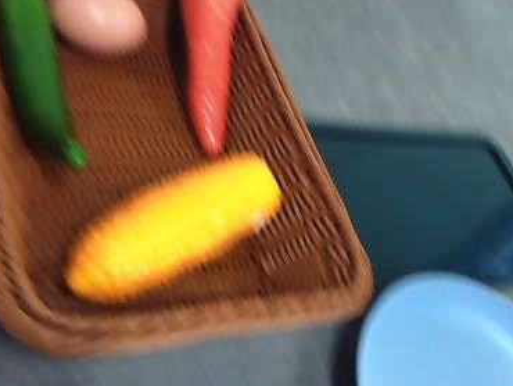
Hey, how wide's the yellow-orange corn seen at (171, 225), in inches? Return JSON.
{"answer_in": 1.9}
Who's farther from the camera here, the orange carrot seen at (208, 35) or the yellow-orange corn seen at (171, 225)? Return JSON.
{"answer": "orange carrot"}
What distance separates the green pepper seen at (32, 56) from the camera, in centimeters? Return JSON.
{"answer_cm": 35.1}
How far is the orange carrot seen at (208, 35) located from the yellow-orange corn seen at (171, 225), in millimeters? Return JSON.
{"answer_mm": 159}
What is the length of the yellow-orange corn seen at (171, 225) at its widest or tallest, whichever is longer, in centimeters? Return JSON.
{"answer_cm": 12.9}
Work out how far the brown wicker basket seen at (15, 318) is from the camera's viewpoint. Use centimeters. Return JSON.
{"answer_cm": 24.4}
